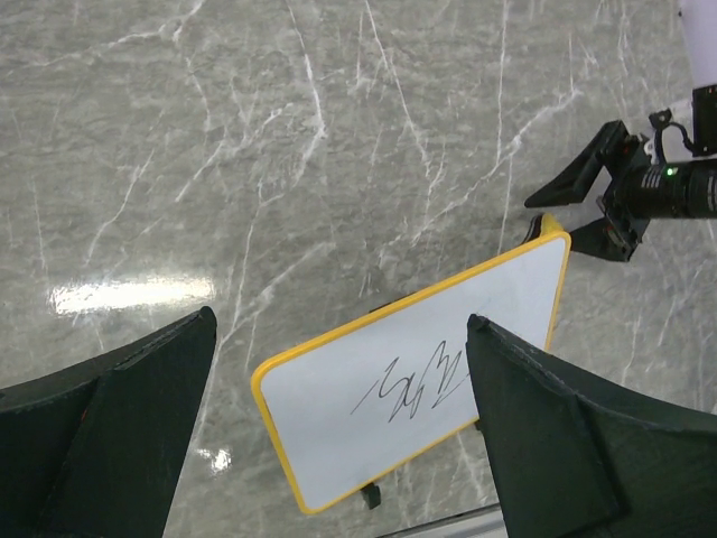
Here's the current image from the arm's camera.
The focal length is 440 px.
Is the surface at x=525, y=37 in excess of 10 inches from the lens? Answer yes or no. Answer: yes
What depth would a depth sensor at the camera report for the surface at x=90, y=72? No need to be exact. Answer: about 17 inches
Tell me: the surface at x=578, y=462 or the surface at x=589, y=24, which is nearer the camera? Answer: the surface at x=578, y=462
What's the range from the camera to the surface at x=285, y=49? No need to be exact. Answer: about 20 inches
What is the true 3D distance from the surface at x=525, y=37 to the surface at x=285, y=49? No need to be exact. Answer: about 14 inches
